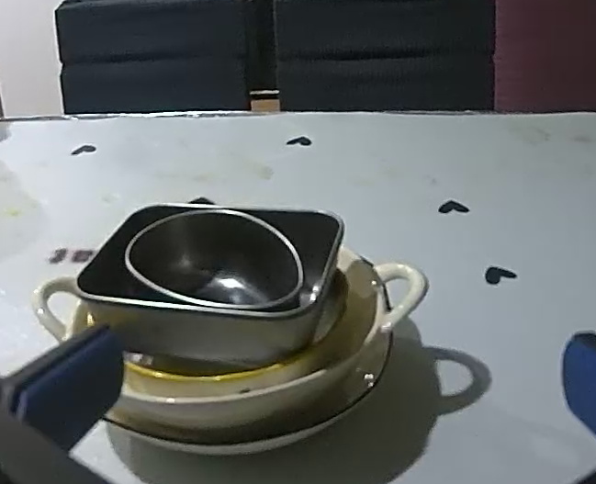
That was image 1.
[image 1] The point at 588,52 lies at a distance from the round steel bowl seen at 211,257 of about 72.0 inches.
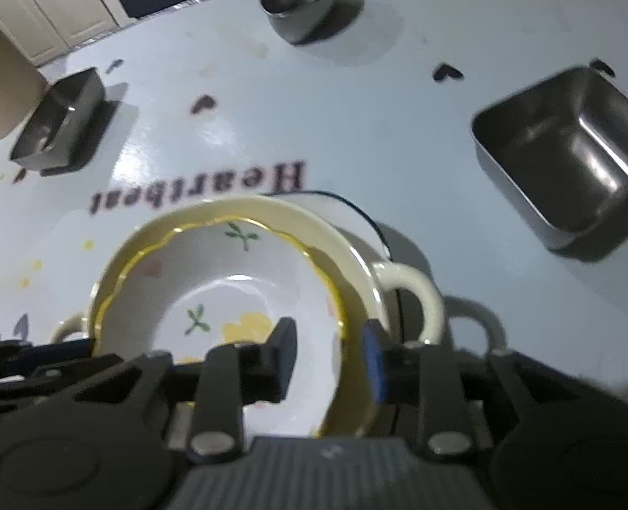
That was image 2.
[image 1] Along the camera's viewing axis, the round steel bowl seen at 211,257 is 16.1 inches out.
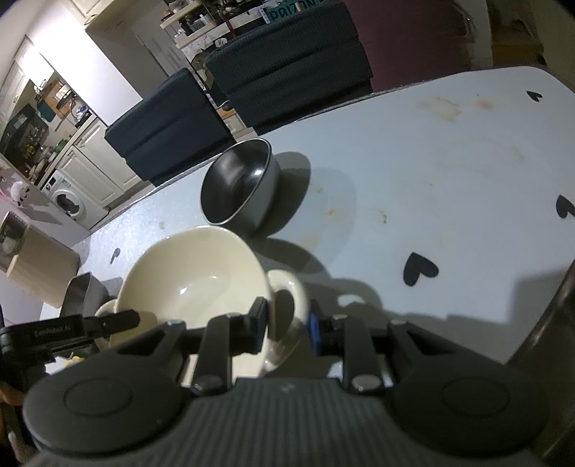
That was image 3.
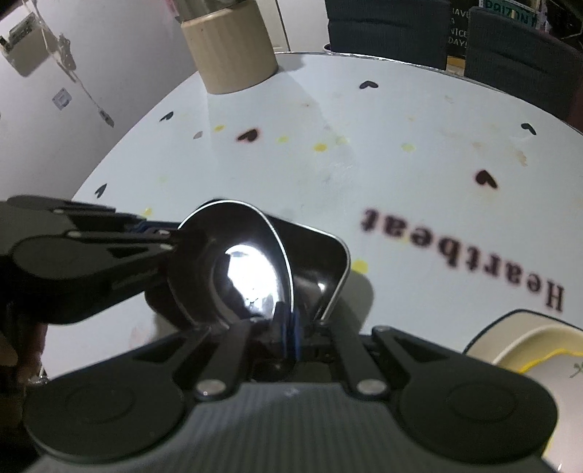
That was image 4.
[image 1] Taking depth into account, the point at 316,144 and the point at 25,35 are 79.5 inches apart.
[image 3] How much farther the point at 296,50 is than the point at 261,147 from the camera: 10.3 inches.
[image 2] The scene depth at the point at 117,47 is 18.8 inches.
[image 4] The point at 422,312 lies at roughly 7.4 inches from the camera.
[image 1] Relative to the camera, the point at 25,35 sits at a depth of 92.5 inches.
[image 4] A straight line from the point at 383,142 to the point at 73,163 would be 36.6 inches long.
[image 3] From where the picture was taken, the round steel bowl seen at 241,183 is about 11.3 inches away.
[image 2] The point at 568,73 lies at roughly 9.0 inches from the camera.
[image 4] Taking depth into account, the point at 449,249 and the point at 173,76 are 43.1 inches apart.
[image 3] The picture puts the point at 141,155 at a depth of 29.8 inches.
